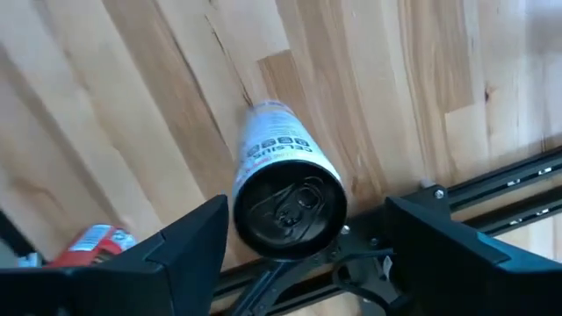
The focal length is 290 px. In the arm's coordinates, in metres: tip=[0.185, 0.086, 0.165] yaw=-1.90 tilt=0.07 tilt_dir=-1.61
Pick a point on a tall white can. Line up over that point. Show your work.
Tall white can: at (285, 188)
Spot straight below the gripper: (305, 181)
Gap right in the picture ≈ -0.009 m
Gap up in the picture ≈ -0.003 m
Picture right, in the arm's axes = (cos(yaw), sin(yaw)) = (cos(-1.90), sin(-1.90)) = (-0.323, -0.946)
Picture up, in the arm's axes = (-sin(yaw), cos(yaw)) = (0.946, -0.323)
Move = gap right · picture right + gap up · picture up = -0.009 · (-0.323, -0.946) + (-0.003) · (0.946, -0.323) = (0.000, 0.009) m
Target = tip + move = (0.185, 0.086) + (0.000, 0.009) = (0.185, 0.095) m
Length of the move = √(0.000² + 0.009²) = 0.009 m
Lined up already (within 0.02 m)? 0.009 < 0.02, so yes
